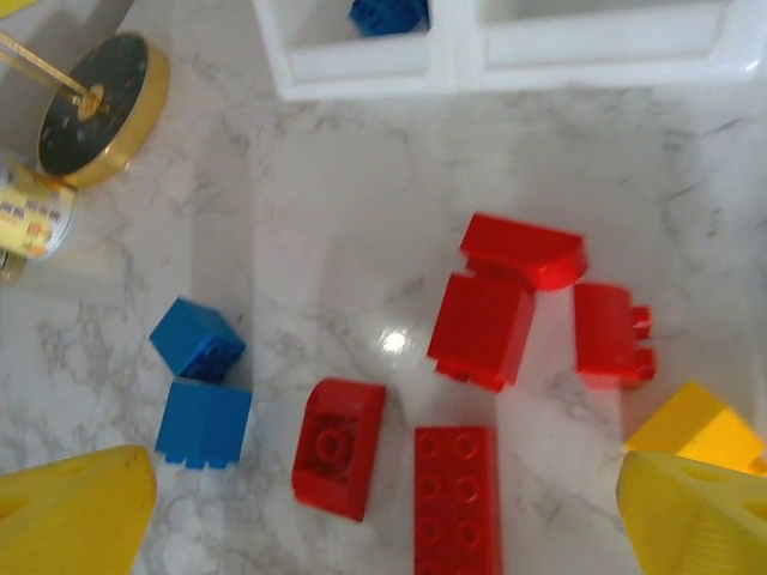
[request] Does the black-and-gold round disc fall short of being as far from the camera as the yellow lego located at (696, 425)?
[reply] no
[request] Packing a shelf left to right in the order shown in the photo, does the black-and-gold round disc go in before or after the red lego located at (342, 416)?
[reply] before
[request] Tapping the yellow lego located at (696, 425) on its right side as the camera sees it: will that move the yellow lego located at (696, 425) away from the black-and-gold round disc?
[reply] no
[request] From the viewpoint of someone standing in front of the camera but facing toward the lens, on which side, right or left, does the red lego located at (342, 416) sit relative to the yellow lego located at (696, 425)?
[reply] right
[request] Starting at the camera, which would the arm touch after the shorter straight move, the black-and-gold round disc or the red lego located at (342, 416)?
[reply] the red lego
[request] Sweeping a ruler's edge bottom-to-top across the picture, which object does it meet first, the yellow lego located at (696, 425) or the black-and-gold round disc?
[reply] the yellow lego
